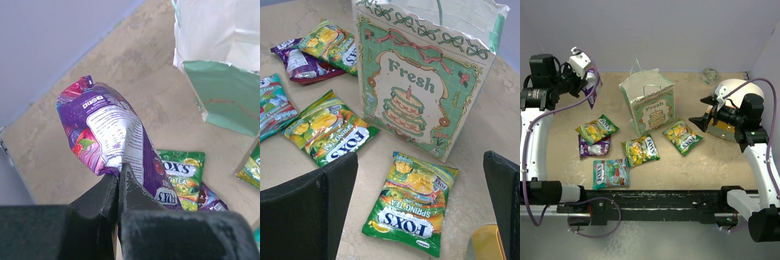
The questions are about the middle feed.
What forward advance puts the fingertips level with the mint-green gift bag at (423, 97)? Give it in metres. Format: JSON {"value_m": 0.174}
